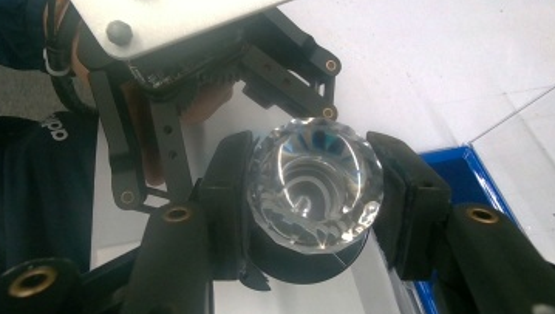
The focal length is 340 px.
[request] Estimate how far from the lens the surface at <441, 223> is. Round it.
[reply] 0.08 m
[request] Estimate how far from the lens the surface at <544, 229> is. Round it.
[reply] 0.23 m
[request] Estimate how far from the lens the surface at <257, 116> is. Round it.
[reply] 0.27 m
[request] Estimate how far from the lens the surface at <365, 31> is. Round it.
[reply] 0.33 m
[request] Estimate how far from the lens the surface at <501, 20> is. Round it.
[reply] 0.35 m
[request] Estimate how far from the lens the surface at <194, 263> is. Round it.
[reply] 0.06 m
[request] Looking at this photo, what's the depth of the surface at <65, 297>? Round it.
[reply] 0.05 m
[request] How much distance lies between the surface at <501, 20> and the surface at <194, 263>, point to point? Round it.
[reply] 0.42 m
